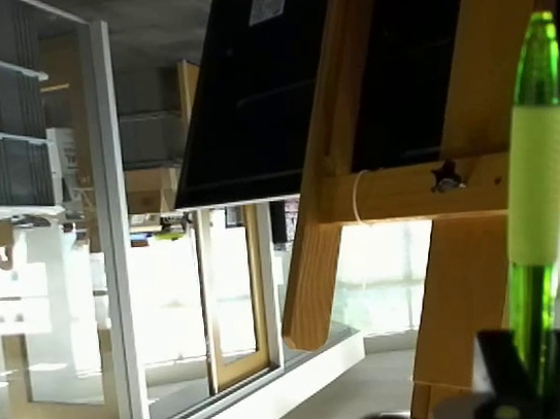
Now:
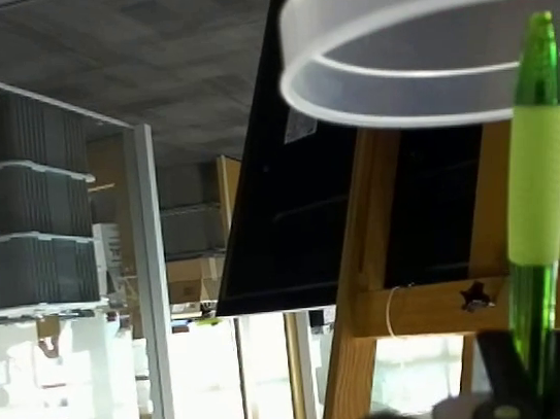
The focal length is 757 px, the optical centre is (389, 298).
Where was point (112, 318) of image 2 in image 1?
[69, 230]
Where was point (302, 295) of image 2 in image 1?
[265, 184]
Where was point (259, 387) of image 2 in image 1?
[220, 304]
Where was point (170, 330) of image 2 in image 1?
[129, 242]
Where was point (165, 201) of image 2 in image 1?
[123, 106]
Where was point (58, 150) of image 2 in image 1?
[8, 45]
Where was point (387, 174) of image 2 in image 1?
[358, 50]
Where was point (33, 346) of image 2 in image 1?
out of view
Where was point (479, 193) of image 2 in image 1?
[453, 71]
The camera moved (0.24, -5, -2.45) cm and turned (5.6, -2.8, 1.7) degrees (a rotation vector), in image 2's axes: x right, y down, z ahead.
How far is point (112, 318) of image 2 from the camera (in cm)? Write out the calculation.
Match in image 1: (69, 230)
Lens distortion: small
With the camera's turn undone = (69, 230) rotated by (-5.6, 2.8, -1.7) degrees = (112, 314)
Disparity in y = 314 - 318 = -4 px, too small to triangulate
Depth: about 433.9 cm
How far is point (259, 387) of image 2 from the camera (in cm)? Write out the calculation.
Match in image 1: (220, 304)
Lens distortion: small
With the camera's turn undone = (220, 304) rotated by (-5.6, 2.8, -1.7) degrees = (259, 382)
Disparity in y = 382 - 387 = -5 px, too small to triangulate
Depth: about 523.2 cm
